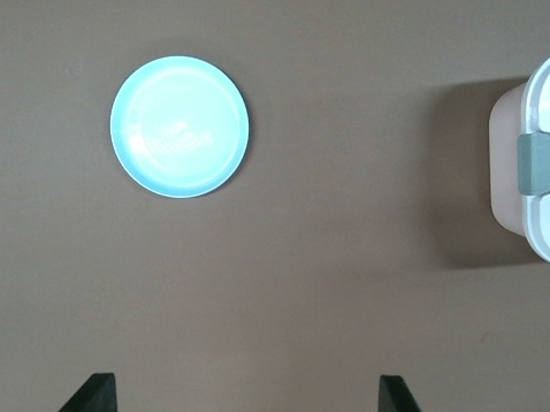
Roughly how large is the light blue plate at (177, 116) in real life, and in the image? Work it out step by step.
Actual size ≈ 18.5 cm
Opposite edges: (179, 56), (179, 197)
Size in the image = 197 - 56 = 141 px
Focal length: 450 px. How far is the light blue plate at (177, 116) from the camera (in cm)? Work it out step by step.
Distance from the camera = focal length · actual size / size in the image = 450 · 18.5 / 141 = 59.0 cm
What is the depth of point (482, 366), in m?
0.664
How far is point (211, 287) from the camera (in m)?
0.646
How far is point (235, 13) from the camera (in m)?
0.590
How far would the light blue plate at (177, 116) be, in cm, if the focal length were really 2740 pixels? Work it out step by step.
Distance from the camera = focal length · actual size / size in the image = 2740 · 18.5 / 141 = 359.5 cm
